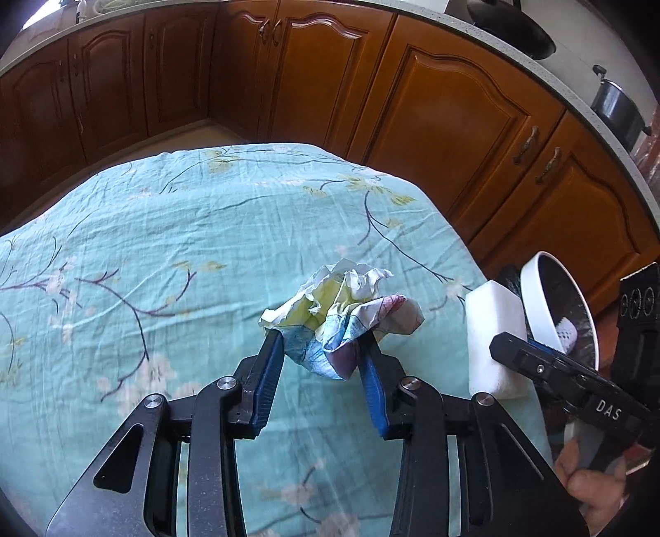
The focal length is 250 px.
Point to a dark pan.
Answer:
[515, 24]

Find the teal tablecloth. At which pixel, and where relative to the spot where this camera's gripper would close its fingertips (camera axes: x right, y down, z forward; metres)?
[165,256], offset (-0.111, -0.045, 0.032)

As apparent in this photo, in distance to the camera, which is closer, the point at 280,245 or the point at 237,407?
the point at 237,407

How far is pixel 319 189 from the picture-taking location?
240 mm

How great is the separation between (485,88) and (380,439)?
65.4 cm

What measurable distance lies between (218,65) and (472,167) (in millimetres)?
1179

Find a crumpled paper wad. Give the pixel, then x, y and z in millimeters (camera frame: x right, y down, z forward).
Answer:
[342,314], at (10, 18, 105)

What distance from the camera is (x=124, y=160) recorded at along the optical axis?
2.906 ft

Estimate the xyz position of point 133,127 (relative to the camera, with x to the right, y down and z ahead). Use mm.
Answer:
(-880, -691, 834)

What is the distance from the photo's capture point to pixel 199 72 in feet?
2.83

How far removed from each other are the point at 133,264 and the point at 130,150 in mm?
1249

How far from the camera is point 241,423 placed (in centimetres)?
6.4

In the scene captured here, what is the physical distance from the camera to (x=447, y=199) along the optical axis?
60.2cm

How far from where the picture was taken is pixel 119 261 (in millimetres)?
149

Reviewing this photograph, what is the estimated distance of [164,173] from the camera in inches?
11.21

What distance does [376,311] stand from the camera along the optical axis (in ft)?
0.34

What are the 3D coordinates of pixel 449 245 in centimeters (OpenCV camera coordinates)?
(13.2, -2.5, 23.1)

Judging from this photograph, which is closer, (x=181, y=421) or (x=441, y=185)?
(x=181, y=421)

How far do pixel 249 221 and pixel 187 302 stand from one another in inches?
3.28

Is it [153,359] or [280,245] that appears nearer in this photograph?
[153,359]
